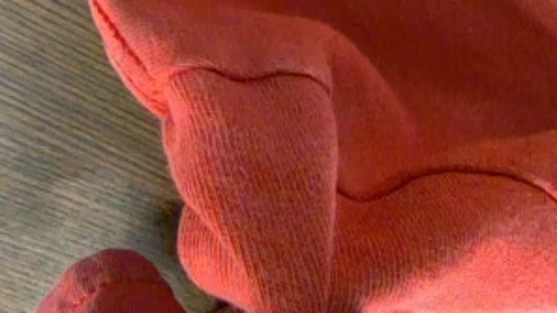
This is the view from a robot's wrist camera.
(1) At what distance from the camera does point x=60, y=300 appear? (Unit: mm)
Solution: 155 millimeters
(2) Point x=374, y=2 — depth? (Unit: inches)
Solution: 5.9 inches
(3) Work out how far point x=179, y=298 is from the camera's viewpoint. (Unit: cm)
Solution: 18.1 centimeters
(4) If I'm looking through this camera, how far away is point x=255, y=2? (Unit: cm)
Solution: 14.3 centimeters
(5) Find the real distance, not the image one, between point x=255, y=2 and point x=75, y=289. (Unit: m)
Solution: 0.082 meters
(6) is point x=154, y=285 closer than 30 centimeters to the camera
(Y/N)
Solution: Y
